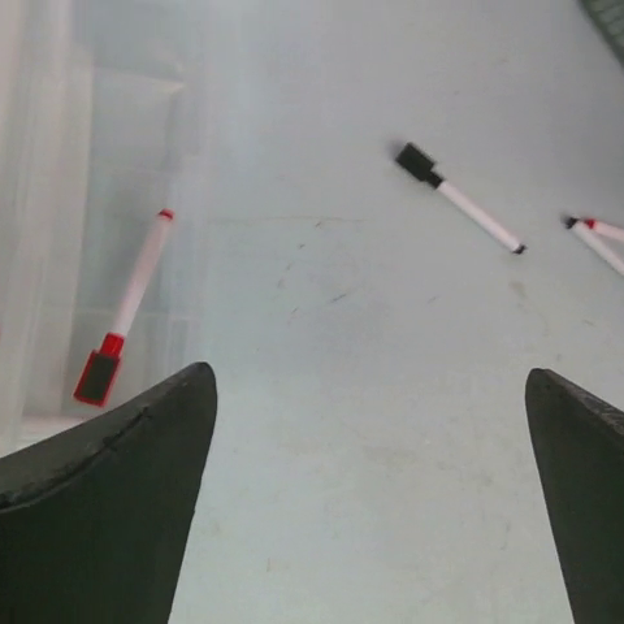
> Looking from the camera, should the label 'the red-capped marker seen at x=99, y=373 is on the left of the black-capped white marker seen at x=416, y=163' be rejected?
no
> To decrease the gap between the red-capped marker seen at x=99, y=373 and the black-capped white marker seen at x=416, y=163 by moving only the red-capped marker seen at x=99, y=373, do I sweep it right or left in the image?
right
